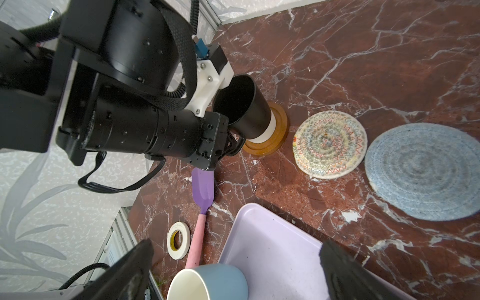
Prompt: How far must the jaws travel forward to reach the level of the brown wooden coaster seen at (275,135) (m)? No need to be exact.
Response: 0.23 metres

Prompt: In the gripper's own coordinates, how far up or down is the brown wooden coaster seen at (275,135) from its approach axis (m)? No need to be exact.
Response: down by 0.03 metres

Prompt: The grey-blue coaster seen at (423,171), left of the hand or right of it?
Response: right

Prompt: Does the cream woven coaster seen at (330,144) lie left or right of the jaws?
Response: right

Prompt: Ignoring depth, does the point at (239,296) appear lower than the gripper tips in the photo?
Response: yep

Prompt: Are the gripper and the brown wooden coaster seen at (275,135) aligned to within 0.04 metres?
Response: nope

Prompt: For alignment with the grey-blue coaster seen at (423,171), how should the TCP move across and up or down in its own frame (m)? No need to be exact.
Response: right by 0.23 metres and down by 0.02 metres

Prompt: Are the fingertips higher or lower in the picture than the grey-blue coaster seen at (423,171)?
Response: lower

